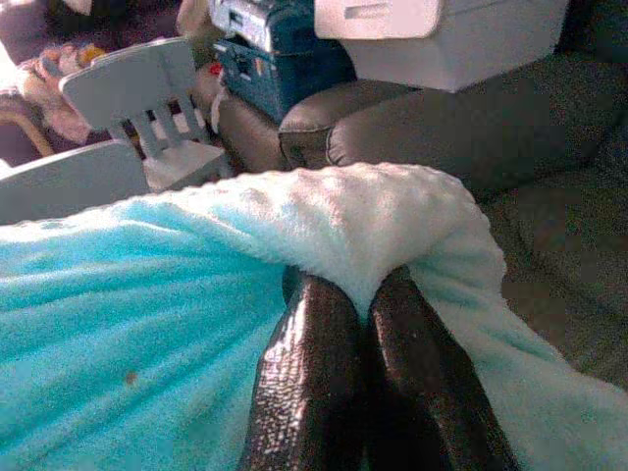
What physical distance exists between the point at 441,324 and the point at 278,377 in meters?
0.03

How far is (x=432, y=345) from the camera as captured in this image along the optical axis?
65 mm

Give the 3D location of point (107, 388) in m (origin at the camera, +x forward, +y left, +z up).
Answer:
(0.083, 0.044, -0.033)

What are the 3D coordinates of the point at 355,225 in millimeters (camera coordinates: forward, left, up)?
(84, -8, 1)

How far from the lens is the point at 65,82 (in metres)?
1.26

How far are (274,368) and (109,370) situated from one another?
0.04 meters

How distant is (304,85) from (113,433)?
0.98 m

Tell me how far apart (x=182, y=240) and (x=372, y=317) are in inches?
2.18

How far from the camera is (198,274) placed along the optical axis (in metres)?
0.10

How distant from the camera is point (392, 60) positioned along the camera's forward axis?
843 mm

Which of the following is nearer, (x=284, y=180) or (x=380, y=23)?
(x=284, y=180)

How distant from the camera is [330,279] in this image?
7.5cm

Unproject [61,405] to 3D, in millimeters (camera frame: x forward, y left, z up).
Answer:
(80, 51, -35)

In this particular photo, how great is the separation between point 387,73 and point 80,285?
894 mm

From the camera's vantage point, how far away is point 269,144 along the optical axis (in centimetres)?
109.4

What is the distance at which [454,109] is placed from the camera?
0.71 metres

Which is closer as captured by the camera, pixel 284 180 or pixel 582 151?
pixel 284 180

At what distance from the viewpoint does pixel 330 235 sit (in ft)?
0.26

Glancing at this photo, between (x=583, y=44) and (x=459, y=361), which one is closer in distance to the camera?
(x=459, y=361)

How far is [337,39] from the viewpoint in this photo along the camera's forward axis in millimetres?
936

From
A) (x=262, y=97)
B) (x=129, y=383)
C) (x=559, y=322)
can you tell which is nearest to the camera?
(x=129, y=383)

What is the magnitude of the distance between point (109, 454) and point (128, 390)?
12mm

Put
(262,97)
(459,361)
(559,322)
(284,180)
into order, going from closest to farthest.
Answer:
(459,361), (284,180), (559,322), (262,97)
